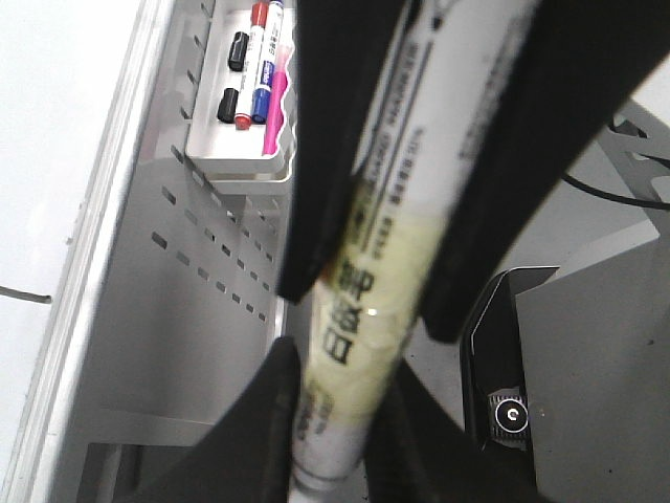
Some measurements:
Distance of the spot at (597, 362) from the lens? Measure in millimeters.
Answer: It's 620 mm away.
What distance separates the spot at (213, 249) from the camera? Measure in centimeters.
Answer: I'd estimate 51 cm.
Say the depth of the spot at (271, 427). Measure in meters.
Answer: Estimated at 0.08 m.
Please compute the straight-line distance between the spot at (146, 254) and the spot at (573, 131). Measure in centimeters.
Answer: Roughly 36 cm.
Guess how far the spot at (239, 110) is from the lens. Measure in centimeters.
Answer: That's 48 cm.
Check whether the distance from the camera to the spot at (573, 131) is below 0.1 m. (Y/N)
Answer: Y
